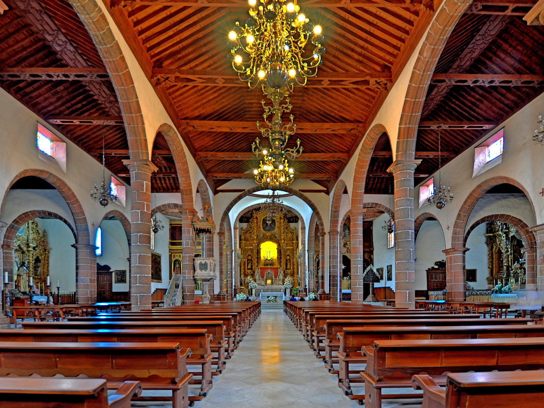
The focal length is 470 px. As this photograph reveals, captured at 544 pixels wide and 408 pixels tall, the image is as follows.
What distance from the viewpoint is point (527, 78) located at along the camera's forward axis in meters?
10.6

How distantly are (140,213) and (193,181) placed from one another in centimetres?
666

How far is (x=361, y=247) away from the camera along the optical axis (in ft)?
51.9

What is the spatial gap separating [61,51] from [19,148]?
313 cm

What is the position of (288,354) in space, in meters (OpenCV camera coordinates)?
(0.27, 2.51, 7.84)

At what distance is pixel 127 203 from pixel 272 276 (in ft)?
51.1

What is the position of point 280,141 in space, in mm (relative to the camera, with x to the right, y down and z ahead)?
(183, -1356, 10167)

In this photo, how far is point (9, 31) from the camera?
31.6 feet

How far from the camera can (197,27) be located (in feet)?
32.9

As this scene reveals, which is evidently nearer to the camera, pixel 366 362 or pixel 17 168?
pixel 366 362

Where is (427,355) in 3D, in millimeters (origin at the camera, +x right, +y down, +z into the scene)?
(1136, 1112, 3451)

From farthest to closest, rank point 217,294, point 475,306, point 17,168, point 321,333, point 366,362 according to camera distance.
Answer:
point 217,294 → point 475,306 → point 17,168 → point 321,333 → point 366,362

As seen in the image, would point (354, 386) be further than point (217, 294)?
No

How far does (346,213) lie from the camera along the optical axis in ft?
74.1

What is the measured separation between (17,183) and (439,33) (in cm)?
1360

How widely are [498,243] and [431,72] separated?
1451cm

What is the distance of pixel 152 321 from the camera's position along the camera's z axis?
6.05m

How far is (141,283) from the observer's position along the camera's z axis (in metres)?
10.4

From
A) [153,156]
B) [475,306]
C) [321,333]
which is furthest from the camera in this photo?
[153,156]

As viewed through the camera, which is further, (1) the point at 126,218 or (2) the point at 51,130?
(1) the point at 126,218

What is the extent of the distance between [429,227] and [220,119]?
41.6ft

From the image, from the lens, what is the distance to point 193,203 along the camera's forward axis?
16090 mm

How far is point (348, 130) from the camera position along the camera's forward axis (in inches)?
575
